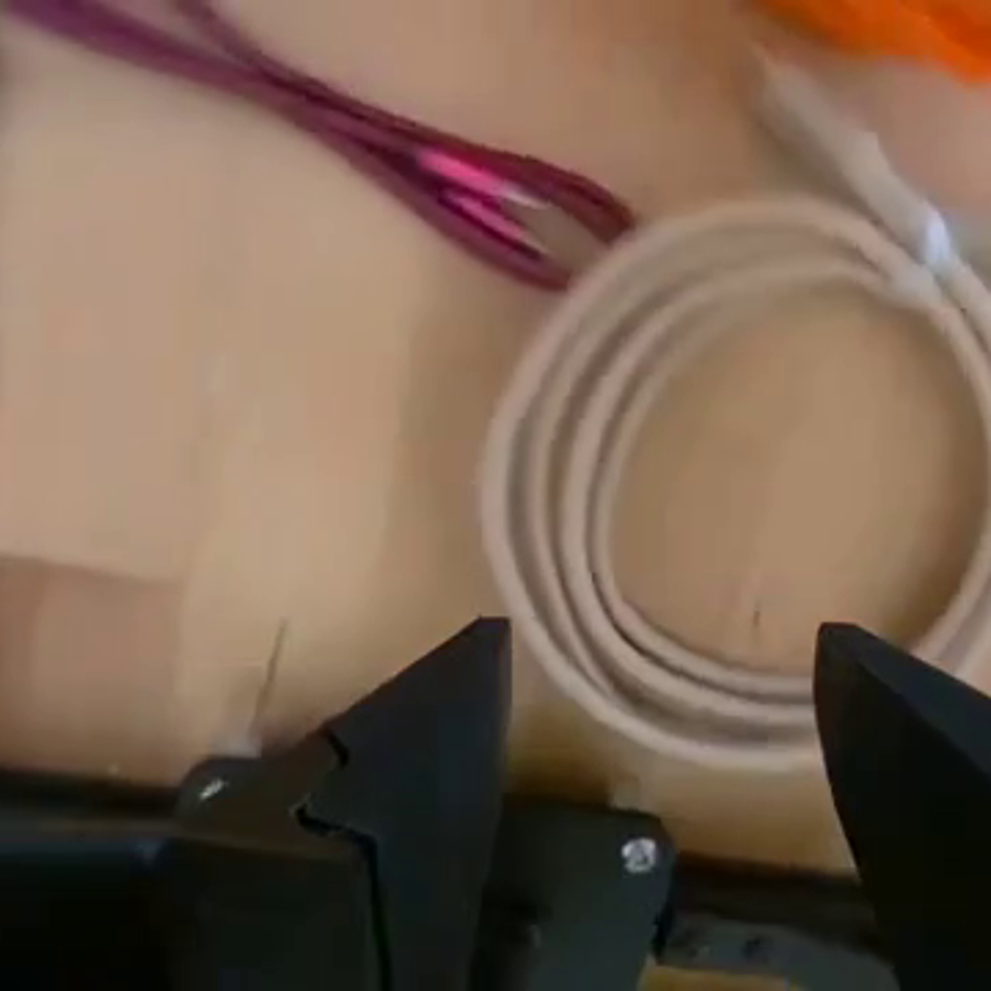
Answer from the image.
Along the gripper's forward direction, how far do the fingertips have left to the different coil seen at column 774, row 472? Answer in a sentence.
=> It's 12.5 centimetres.
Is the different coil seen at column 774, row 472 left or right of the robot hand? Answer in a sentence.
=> Pretty sure it's right.
